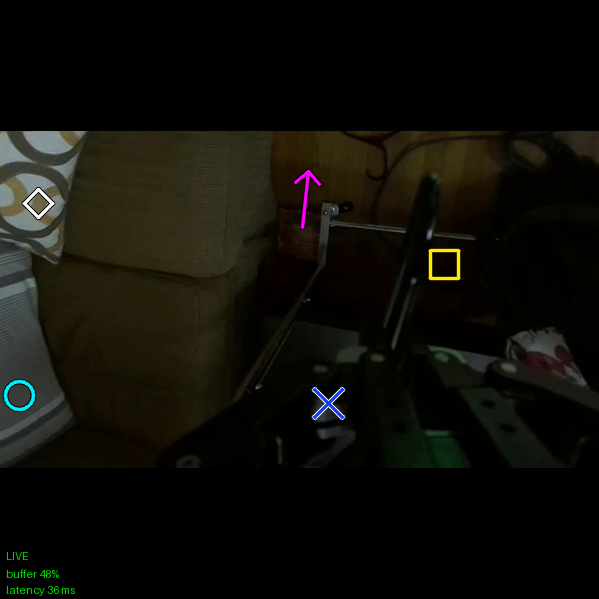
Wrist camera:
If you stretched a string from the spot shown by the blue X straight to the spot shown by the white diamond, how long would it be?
824 mm
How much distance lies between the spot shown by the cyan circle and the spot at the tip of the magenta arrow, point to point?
938 mm
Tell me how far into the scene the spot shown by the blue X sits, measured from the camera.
120 mm
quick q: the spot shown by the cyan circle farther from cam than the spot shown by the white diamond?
yes
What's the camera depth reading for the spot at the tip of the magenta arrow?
1165 mm
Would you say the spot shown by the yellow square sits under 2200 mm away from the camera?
yes
